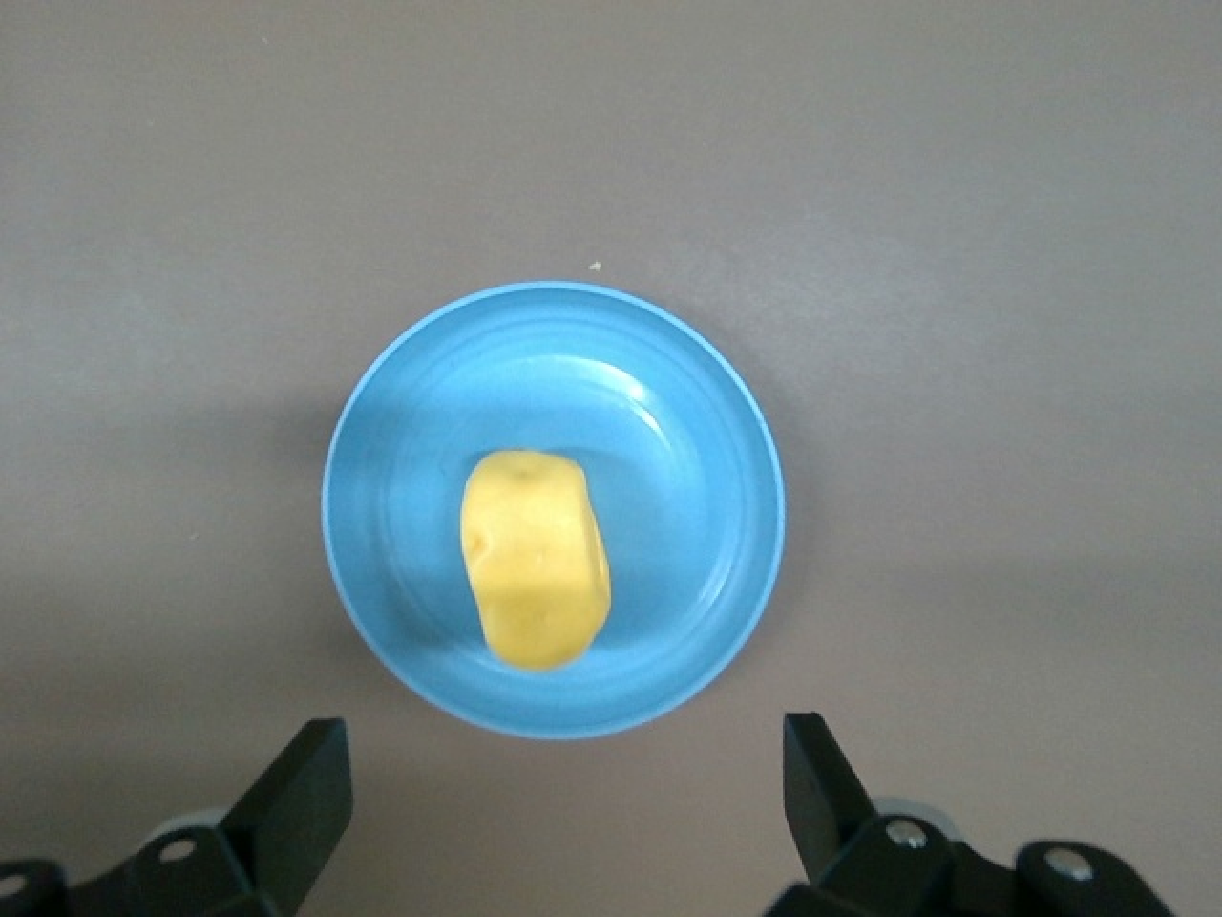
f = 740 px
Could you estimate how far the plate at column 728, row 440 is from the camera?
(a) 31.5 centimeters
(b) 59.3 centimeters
(a)

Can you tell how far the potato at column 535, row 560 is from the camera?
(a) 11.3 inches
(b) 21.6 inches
(a)

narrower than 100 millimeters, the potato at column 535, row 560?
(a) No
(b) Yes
(b)

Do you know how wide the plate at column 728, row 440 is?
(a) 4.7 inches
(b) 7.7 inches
(b)

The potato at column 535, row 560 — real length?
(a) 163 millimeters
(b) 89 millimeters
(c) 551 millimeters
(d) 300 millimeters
(b)

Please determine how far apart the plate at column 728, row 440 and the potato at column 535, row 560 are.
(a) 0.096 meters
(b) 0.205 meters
(a)

